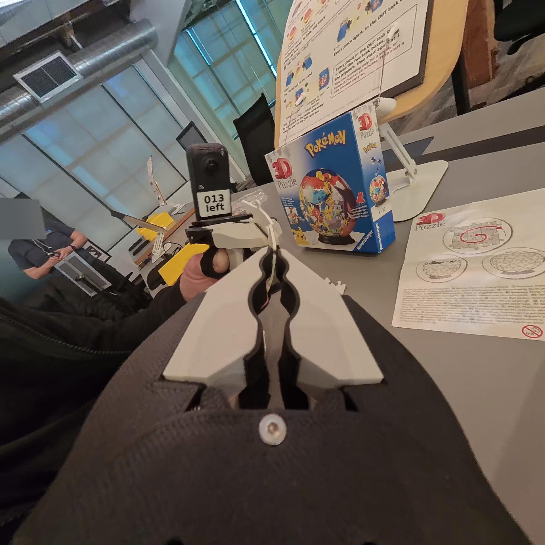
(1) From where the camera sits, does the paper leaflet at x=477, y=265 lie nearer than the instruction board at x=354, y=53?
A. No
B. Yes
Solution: B
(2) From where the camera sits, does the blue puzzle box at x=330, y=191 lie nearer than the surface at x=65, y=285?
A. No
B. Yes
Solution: B
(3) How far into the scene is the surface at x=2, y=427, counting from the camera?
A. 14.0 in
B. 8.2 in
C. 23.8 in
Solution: B
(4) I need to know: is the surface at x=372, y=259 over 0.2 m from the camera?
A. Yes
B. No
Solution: A
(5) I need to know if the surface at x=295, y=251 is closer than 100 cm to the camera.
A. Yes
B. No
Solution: A
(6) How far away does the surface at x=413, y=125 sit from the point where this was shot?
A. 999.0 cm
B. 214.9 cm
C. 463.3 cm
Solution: B
